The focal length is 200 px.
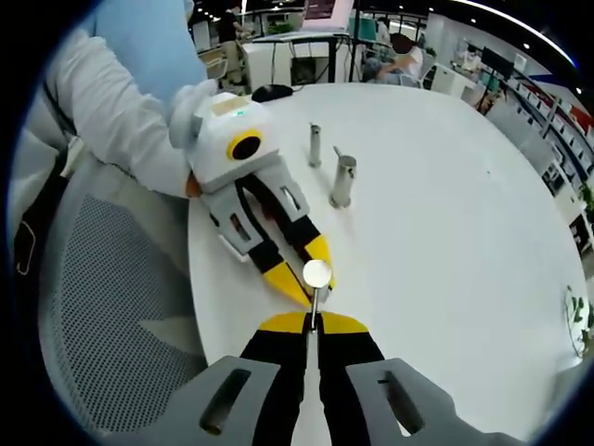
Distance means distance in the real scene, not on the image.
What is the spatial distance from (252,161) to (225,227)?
2.27 inches

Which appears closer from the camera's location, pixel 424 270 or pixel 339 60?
pixel 424 270

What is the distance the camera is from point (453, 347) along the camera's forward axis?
0.139 meters

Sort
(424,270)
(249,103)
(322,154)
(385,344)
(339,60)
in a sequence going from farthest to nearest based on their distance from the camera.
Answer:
(339,60) > (322,154) > (424,270) > (385,344) > (249,103)

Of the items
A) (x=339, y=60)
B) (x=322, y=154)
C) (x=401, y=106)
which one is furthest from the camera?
(x=339, y=60)

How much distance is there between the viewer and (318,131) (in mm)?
226

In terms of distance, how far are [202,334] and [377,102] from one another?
0.593 meters

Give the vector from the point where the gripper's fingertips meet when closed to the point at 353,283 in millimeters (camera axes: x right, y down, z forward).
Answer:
(42, -4, 62)

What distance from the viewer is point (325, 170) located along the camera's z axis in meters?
0.272

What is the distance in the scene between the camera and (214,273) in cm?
19.2

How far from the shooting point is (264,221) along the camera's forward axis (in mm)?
226

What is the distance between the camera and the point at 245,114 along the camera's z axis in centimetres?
10.7

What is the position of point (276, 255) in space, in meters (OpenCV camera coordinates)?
(-0.025, 0.023, 0.155)

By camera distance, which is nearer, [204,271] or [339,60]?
[204,271]

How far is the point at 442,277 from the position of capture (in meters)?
0.185

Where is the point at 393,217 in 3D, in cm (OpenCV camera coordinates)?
(10.7, -1.1, 22.9)

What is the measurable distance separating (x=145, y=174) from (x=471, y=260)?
0.406 meters

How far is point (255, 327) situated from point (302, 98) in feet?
1.613

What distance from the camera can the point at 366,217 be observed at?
0.229 m

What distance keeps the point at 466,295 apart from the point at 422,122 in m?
0.422

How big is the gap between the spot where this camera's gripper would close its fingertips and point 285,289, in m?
0.036

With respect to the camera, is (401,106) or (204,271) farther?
(401,106)

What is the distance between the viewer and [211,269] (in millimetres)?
195

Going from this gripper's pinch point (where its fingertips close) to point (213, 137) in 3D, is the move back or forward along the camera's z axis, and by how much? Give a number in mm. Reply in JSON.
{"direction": "back", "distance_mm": 22}

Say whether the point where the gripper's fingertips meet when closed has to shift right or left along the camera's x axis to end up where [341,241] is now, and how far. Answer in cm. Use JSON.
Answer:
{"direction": "right", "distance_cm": 3.3}

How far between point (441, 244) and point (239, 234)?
0.233 m

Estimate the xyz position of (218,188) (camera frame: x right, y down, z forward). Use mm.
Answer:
(-74, -32, 150)
